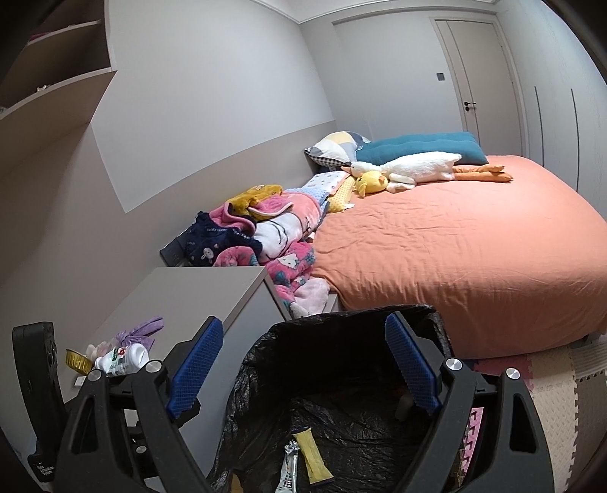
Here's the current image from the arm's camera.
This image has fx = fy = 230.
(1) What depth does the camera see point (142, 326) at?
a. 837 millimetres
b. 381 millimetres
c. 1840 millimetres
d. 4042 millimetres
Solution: b
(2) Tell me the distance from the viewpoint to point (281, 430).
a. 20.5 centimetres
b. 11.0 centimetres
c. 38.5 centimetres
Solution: c
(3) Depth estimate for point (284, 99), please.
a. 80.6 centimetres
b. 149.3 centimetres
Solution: b
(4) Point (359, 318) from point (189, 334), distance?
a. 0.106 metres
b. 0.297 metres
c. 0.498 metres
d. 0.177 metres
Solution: b
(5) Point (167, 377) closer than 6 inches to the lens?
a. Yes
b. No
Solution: a
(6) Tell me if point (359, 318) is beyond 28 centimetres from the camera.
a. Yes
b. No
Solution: a
